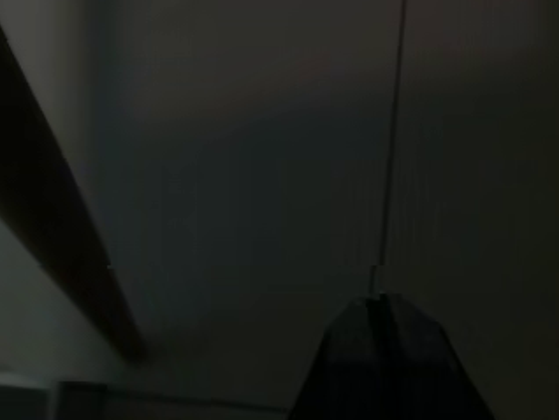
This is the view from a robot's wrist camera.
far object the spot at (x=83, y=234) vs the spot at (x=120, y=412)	the spot at (x=120, y=412)
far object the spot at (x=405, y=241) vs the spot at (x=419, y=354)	the spot at (x=405, y=241)
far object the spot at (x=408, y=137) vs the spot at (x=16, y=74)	the spot at (x=408, y=137)
